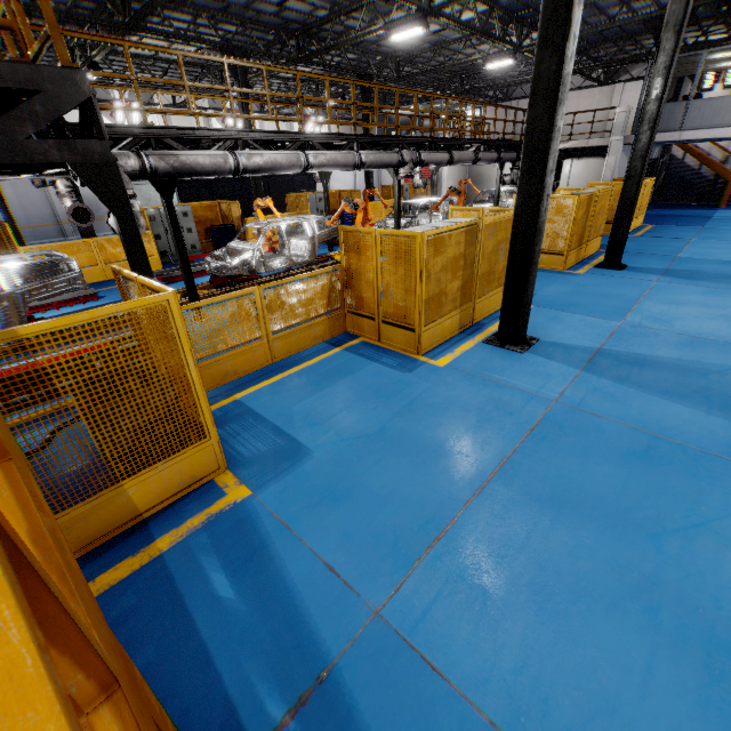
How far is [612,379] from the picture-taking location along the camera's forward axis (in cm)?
594

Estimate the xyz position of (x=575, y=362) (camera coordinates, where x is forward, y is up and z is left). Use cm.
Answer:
(650, 5, -373)

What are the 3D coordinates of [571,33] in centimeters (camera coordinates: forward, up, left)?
(501, 455, -283)

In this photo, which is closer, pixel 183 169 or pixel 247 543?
pixel 247 543

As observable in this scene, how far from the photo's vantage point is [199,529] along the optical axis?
12.3ft

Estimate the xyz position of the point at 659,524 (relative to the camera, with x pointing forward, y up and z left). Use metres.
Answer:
(3.56, -1.55, -2.87)

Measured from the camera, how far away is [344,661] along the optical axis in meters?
2.68

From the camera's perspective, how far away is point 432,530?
143 inches

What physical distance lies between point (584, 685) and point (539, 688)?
30cm

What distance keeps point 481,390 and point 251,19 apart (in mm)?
19497

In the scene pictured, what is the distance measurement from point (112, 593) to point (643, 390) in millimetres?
7133

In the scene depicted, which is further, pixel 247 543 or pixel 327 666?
pixel 247 543

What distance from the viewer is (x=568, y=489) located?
4.00 metres

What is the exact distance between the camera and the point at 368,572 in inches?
129

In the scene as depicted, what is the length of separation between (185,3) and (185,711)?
67.9ft

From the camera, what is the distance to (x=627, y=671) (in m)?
2.56

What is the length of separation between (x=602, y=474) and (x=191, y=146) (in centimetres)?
1166

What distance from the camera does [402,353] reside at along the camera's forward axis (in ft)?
23.4

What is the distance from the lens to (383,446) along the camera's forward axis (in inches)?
188

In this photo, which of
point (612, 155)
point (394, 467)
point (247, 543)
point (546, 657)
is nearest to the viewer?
point (546, 657)

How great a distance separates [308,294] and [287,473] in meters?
3.89

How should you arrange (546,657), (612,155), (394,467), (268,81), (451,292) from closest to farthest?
(546,657)
(394,467)
(451,292)
(612,155)
(268,81)

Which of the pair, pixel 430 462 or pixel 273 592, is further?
pixel 430 462
